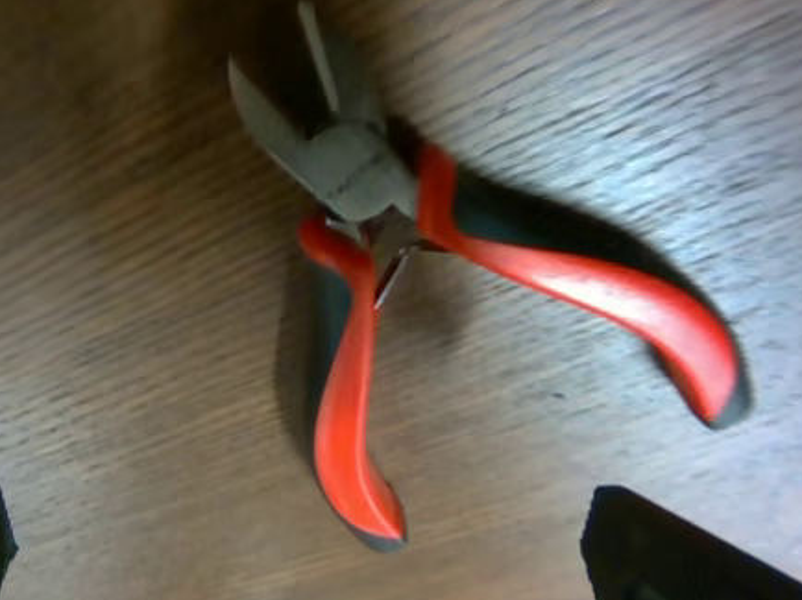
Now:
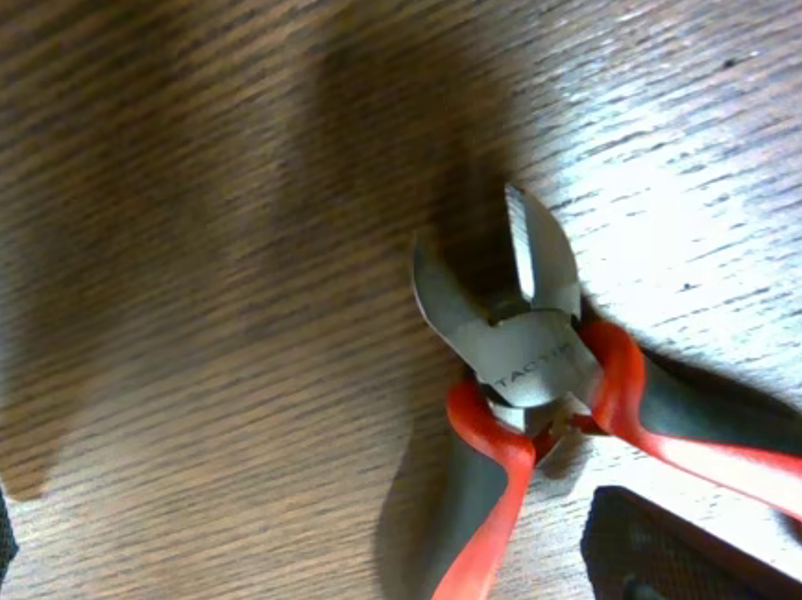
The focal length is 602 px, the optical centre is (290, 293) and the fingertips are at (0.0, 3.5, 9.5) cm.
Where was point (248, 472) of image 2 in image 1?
[149, 318]
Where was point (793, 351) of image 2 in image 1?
[618, 174]
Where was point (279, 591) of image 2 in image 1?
[201, 443]
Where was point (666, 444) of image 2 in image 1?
[484, 247]
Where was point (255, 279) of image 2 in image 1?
[120, 122]
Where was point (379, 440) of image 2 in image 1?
[260, 280]
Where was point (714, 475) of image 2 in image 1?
[541, 281]
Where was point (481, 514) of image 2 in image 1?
[339, 330]
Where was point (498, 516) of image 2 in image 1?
[354, 330]
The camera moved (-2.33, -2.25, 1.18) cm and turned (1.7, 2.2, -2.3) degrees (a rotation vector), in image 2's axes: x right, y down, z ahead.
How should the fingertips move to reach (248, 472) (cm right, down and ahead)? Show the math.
In image 1: (149, 318)
Lens distortion: small
With the camera's turn undone = (149, 318) rotated by (-1.7, -2.2, 2.3) degrees = (123, 330)
Shift in y = 330 - 472 = -142 px
Pixels from centre = 330 - 293 = 37 px
Depth = (focal length * move down - pixels from centre * move ahead) / shift = (602 * (-2.25) - 37 * 1.18) / (-142) = (-1354.5 - 43.66) / (-142) = -1398.16 / (-142) = 9.8 cm
Right of the camera = (x - centre x) * depth / focal length = (248 - 290) * 9.8 / 602 = -0.7 cm
Down from the camera = (y - centre y) * depth / focal length = (472 - 293) * 9.8 / 602 = 2.9 cm
From the fingertips = (right, down, depth) - fingertips = (-0.7, 2.9, 9.8) - (0.0, 3.5, 9.5) = (-0.7, -0.6, 0.3) cm
Would the fingertips close on that exact spot? maybe
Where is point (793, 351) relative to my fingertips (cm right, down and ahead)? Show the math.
In image 1: (618, 174)
Lens distortion: small
With the camera's turn undone = (618, 174) rotated by (-1.7, -2.2, 2.3) degrees = (591, 207)
Shift in x = 591 - 793 = -202 px
Pixels from centre = 591 - 290 = 301 px
Depth = (focal length * move right - pixels from centre * move ahead) / shift = (602 * (-2.33) - 301 * 1.18) / (-202) = (-1402.66 - 355.18) / (-202) = -1757.84 / (-202) = 8.7 cm
Right of the camera = (x - centre x) * depth / focal length = (793 - 290) * 8.7 / 602 = 7.3 cm
Down from the camera = (y - centre y) * depth / focal length = (351 - 293) * 8.7 / 602 = 0.8 cm
From the fingertips = (right, down, depth) - fingertips = (7.3, 0.8, 8.7) - (0.0, 3.5, 9.5) = (7.3, -2.7, -0.8) cm
Would the fingertips close on that exact spot? no
